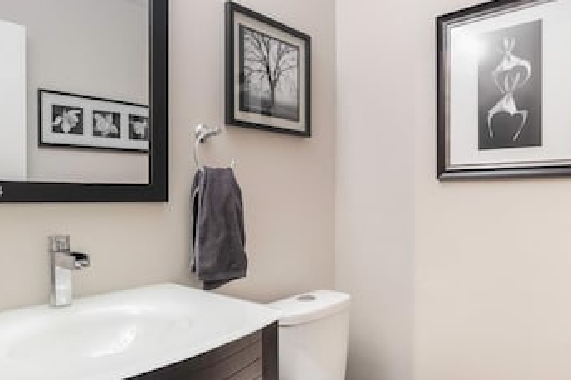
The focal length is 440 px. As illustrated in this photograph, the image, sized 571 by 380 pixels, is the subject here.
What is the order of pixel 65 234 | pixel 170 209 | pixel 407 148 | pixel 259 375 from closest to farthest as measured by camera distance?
1. pixel 259 375
2. pixel 65 234
3. pixel 170 209
4. pixel 407 148

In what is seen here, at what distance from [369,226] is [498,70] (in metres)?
0.76

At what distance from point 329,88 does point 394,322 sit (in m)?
1.01

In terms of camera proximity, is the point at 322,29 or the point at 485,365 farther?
the point at 322,29

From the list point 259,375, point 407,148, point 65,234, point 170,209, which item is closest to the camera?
point 259,375

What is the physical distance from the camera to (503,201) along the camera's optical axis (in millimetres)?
1436

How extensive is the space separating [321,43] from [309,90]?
242mm

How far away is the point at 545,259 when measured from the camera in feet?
4.41

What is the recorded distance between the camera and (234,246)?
138cm

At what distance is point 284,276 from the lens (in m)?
1.69

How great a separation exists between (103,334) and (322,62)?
1337 mm

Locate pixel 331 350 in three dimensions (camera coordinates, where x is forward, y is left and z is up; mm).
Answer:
(1482, -160, -544)

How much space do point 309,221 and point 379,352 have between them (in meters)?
0.61

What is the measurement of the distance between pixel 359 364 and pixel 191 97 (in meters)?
1.26

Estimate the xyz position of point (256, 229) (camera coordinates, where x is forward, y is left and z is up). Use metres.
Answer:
(1.59, 0.10, -0.14)

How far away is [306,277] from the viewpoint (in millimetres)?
1781

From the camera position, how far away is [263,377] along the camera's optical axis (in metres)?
0.96

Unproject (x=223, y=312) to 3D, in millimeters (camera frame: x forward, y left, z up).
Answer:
(1019, 137, -279)

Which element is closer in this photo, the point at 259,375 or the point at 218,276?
the point at 259,375

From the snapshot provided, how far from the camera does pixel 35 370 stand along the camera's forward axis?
0.71 meters

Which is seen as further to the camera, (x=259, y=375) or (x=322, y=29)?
(x=322, y=29)

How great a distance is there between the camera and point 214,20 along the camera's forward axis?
1.48 m

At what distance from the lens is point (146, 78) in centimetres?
128
